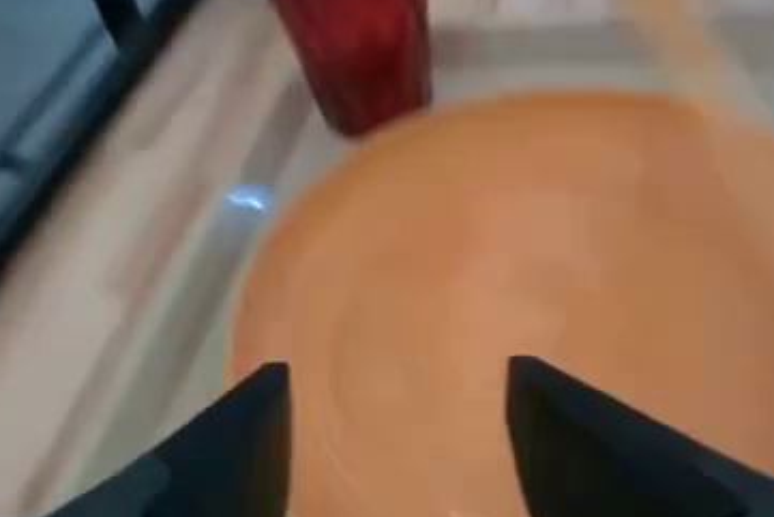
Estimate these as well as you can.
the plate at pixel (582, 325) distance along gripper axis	0.16 meters
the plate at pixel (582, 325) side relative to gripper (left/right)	right
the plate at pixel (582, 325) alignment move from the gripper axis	right by 0.09 meters, down by 0.06 meters
